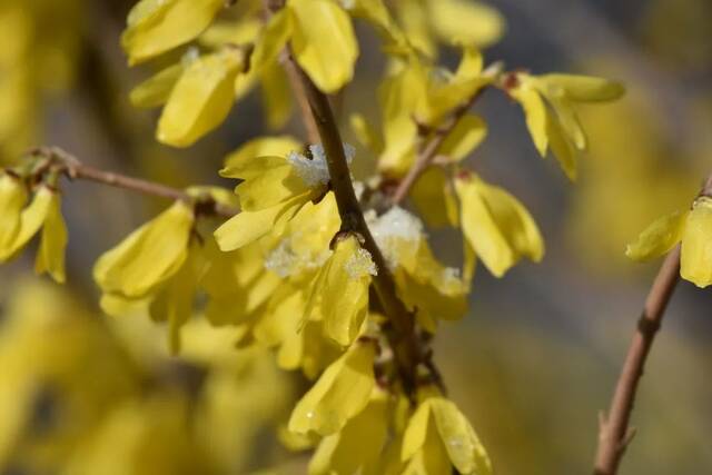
Set the gripper width for the forsythia blossom @ <560, 111>: how wide is it? A rough figure will do.
Answer:
about 2 centimetres
how long is the thing, the yellow flower @ <273, 193>
A rough figure will do.
Answer:
about 3 centimetres
Between the brown branch @ <358, 224> and the woody stem @ <121, 180>, what's the distance? A rough figure will do.
Answer:
about 6 centimetres
